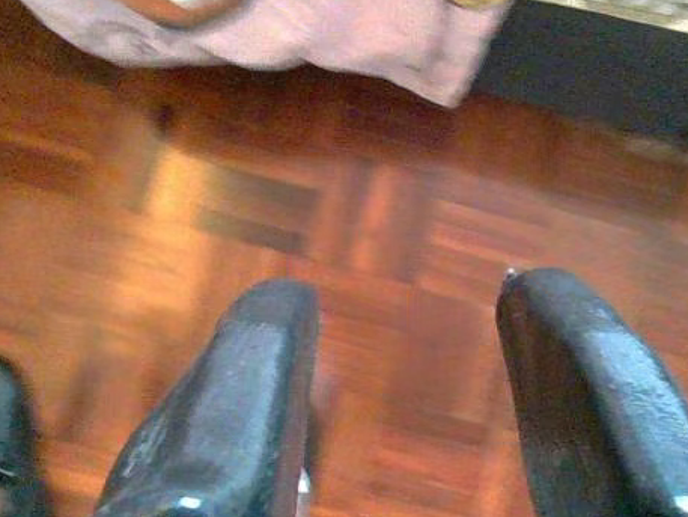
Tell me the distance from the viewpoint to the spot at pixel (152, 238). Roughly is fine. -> 72 centimeters
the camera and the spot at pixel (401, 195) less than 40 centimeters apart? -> nope
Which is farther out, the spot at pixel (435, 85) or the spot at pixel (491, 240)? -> the spot at pixel (491, 240)
